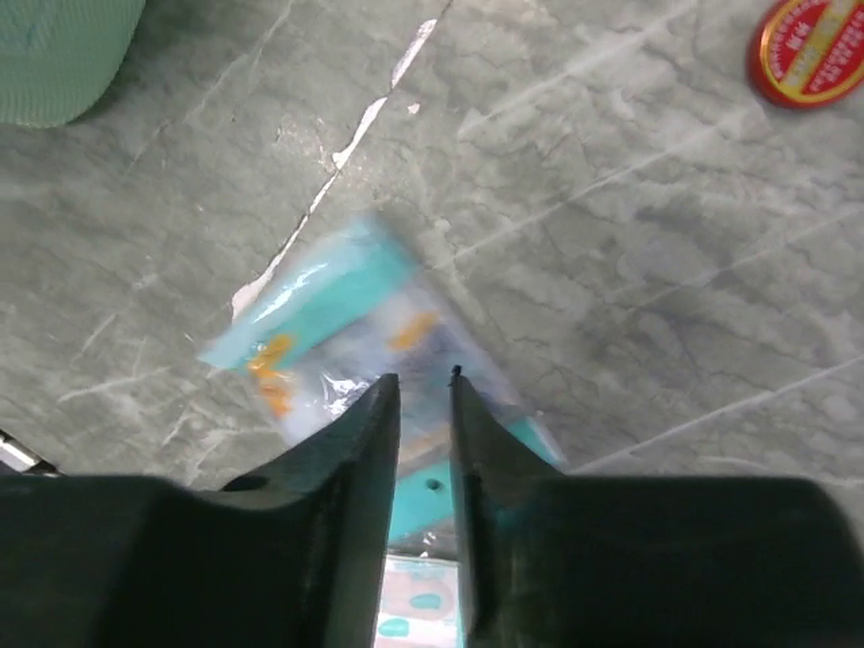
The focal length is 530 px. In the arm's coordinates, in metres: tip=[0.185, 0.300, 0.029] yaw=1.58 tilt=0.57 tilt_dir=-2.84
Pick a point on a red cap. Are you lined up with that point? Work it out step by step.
Red cap: pixel (809, 51)
Where the gripper would land: (434, 364)
Gap right in the image ≈ 0.086 m
Gap up in the image ≈ 0.083 m
Image right, in the arm's axes = (cos(yaw), sin(yaw)) = (cos(1.58), sin(1.58)) = (-0.009, 1.000)
Image up, in the arm's axes = (-sin(yaw), cos(yaw)) = (-1.000, -0.009)
Move = gap right × image right + gap up × image up = 0.086 × (-0.009, 1.000) + 0.083 × (-1.000, -0.009) = (-0.084, 0.085) m
New position = tip + move = (0.185, 0.300) + (-0.084, 0.085) = (0.101, 0.385) m
Length of the move = √((-0.084)² + 0.085²) = 0.120 m
Lined up (within 0.02 m)? 0.120 ≥ 0.02, so no
